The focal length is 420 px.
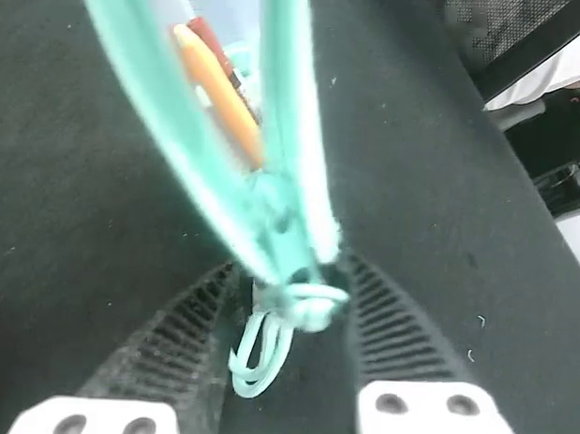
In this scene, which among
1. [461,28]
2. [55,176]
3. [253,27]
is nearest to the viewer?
[55,176]

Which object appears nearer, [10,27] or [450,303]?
[10,27]

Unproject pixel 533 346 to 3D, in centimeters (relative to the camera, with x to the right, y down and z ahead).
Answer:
(19.8, 10.5, 35.0)

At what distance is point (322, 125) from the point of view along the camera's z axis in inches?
12.64

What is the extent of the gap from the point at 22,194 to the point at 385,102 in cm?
27.9

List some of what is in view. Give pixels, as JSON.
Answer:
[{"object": "looped cord", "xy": [260, 352]}]

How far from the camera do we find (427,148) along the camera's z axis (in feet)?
1.219

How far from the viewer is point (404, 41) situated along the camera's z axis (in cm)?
41.0

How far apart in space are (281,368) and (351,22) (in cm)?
30.1

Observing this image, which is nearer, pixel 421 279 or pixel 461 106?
pixel 421 279

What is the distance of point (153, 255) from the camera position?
0.750 ft

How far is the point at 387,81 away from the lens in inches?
14.81

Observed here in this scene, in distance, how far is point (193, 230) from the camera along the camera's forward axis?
0.800ft

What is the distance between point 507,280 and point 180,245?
0.906 feet

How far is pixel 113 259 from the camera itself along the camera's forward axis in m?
0.219

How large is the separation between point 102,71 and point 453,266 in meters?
0.284

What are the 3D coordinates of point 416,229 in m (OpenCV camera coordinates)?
(0.098, 0.010, 0.331)

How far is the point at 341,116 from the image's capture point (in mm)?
334
